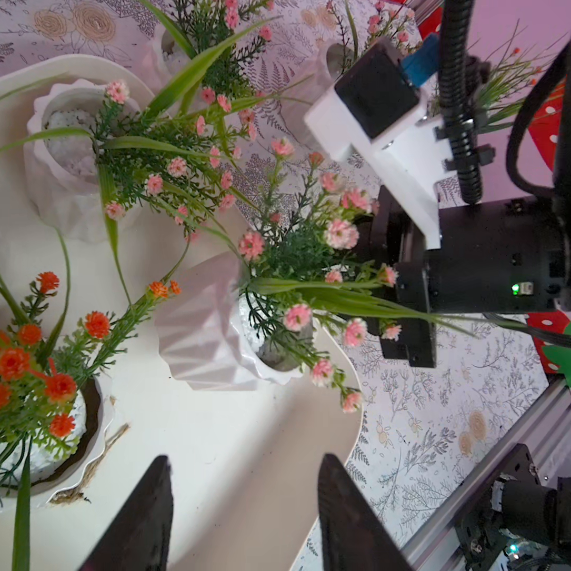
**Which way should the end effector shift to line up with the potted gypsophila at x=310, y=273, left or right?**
Right.

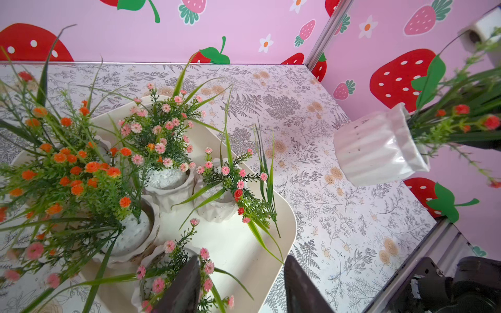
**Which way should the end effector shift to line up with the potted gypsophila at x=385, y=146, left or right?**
Right.

